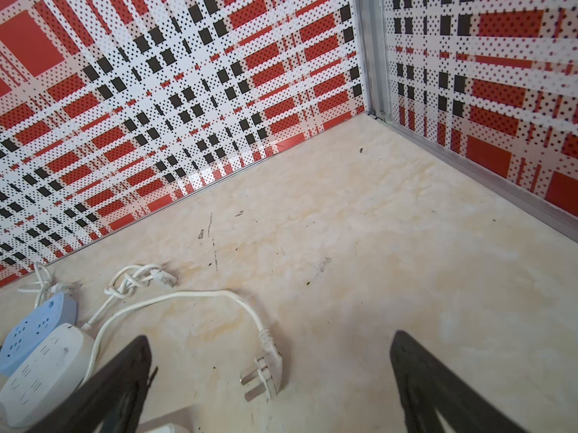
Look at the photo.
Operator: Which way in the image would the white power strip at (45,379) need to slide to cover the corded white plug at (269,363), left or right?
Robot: right
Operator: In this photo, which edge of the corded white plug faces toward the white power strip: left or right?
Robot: left
